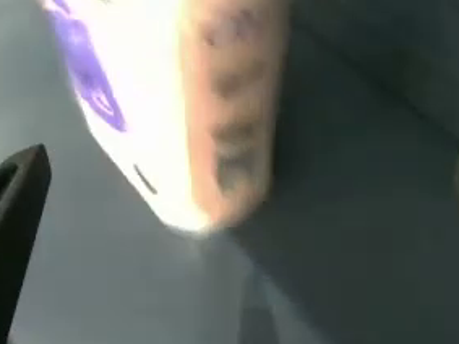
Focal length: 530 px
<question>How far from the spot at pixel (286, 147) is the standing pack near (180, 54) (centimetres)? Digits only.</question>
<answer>16.0</answer>
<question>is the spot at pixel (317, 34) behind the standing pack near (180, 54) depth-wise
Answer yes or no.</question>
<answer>yes</answer>
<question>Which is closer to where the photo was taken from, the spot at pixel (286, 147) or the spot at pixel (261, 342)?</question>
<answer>spot at pixel (261, 342)</answer>
